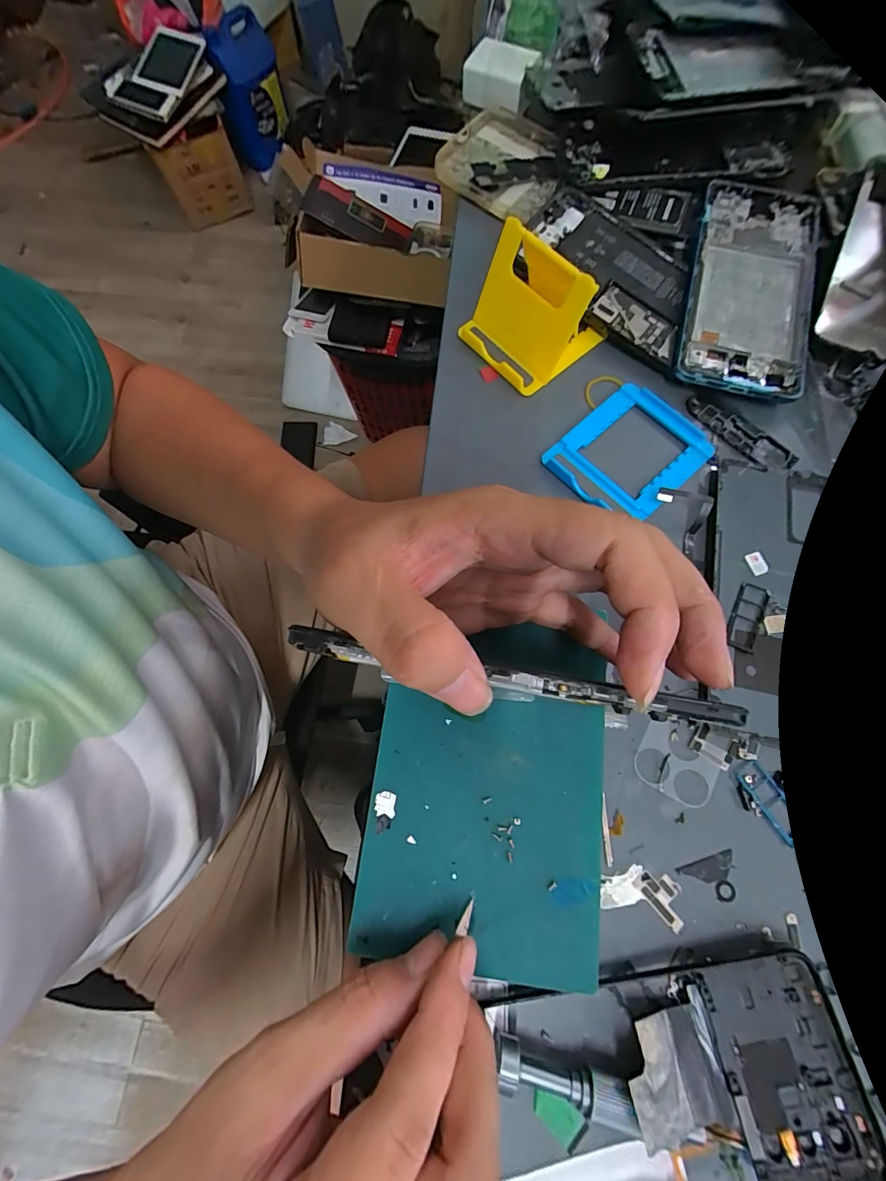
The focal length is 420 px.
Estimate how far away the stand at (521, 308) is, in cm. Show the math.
Edges: (492, 258), (600, 343)
Physical size ≈ 8.4 cm
Apparent size = √((600 − 492)² + (343 − 258)²) = 137 px
Distance = focal length × physical size ÷ apparent size = 420 × 8.4 ÷ 137 = 25.8 cm
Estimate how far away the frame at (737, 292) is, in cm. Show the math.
Edges: (775, 190), (734, 395)
Physical size ≈ 13.5 cm
Apparent size = √((775 − 734)² + (395 − 190)²) = 209 px
Distance = focal length × physical size ÷ apparent size = 420 × 13.5 ÷ 209 = 27.1 cm
